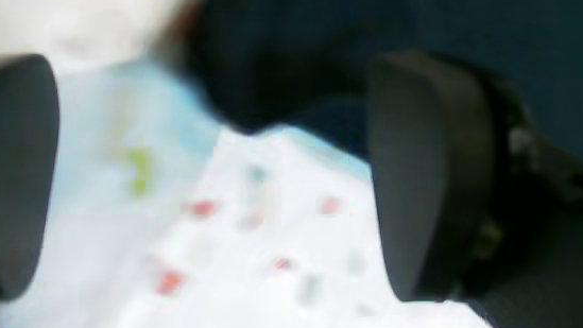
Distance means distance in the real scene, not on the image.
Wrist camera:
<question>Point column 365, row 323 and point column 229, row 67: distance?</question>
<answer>0.100 m.</answer>
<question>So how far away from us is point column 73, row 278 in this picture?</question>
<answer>0.122 m.</answer>
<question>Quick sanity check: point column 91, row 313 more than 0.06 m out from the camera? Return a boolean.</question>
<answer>True</answer>
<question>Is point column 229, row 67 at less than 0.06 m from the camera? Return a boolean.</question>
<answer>False</answer>
